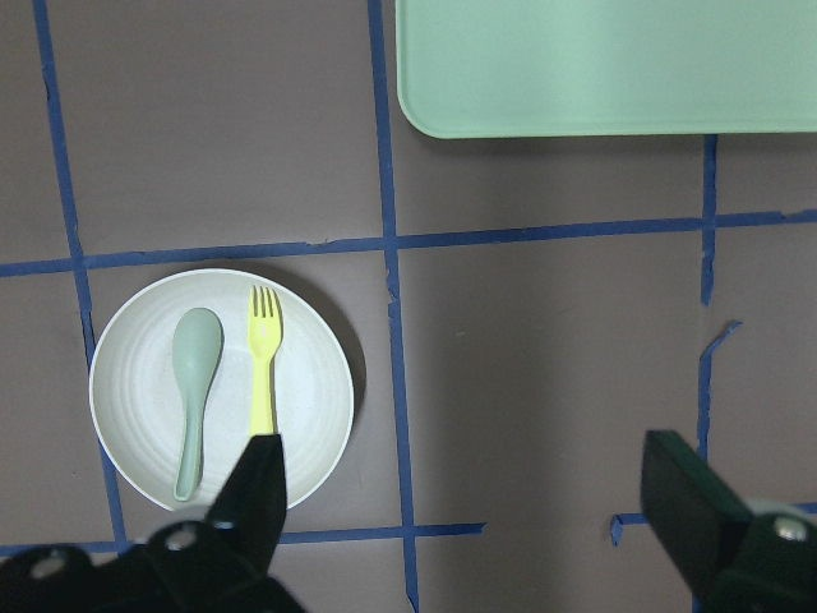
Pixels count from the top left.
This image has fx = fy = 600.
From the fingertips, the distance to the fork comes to 322 millimetres.
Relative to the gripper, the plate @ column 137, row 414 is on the left.
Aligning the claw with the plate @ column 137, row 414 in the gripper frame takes 239 millimetres to the left and 110 millimetres down.
